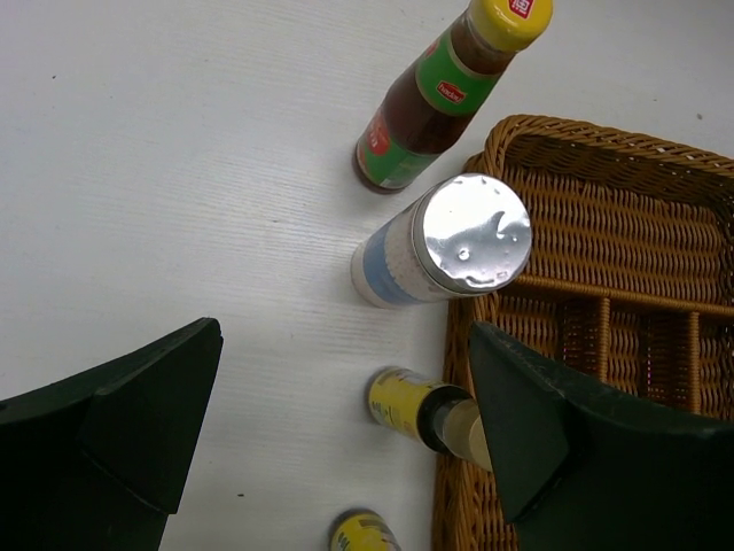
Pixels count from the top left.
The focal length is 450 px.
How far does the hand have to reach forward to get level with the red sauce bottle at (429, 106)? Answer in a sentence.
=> For the fingertips to be even with the red sauce bottle at (429, 106), the arm must advance 14.1 cm.
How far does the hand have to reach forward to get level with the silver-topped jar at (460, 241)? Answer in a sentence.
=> For the fingertips to be even with the silver-topped jar at (460, 241), the arm must advance 6.3 cm.
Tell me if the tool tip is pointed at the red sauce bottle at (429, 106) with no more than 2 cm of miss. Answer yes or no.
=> no
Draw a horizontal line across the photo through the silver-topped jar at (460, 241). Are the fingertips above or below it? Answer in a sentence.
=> The fingertips appear below the silver-topped jar at (460, 241) in the photo.
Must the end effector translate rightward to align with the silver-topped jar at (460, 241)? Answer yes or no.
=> yes
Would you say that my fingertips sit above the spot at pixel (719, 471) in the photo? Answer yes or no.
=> Yes.
